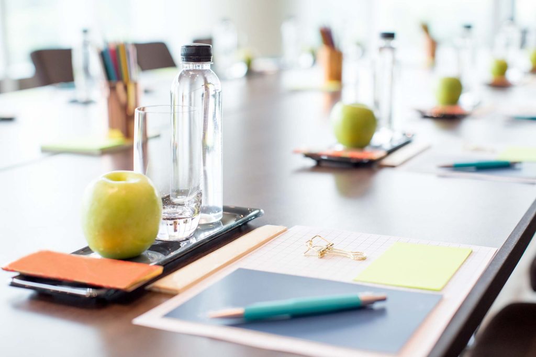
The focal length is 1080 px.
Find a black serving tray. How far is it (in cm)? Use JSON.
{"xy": [149, 257], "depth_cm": 92.8}
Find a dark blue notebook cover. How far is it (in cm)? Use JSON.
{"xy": [315, 329], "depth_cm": 80.0}
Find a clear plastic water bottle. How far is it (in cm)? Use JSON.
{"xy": [209, 109], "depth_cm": 104.9}
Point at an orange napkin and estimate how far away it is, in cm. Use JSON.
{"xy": [86, 269], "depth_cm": 87.9}
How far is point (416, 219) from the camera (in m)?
1.09
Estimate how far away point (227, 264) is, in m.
0.94
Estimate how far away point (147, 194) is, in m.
0.92
